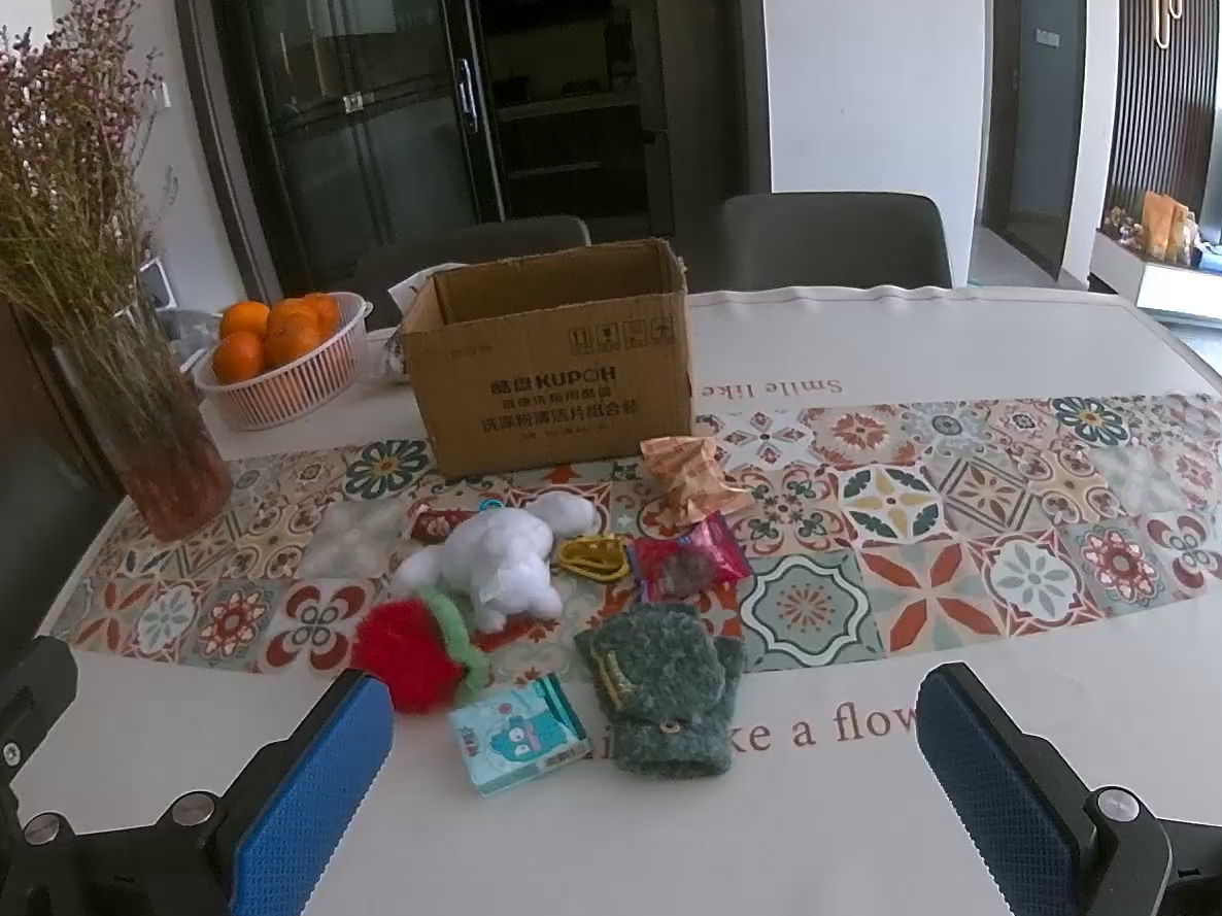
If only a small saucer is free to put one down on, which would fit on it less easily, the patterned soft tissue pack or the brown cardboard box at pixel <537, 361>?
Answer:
the brown cardboard box
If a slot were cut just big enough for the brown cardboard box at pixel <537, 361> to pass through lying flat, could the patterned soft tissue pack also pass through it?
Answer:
yes
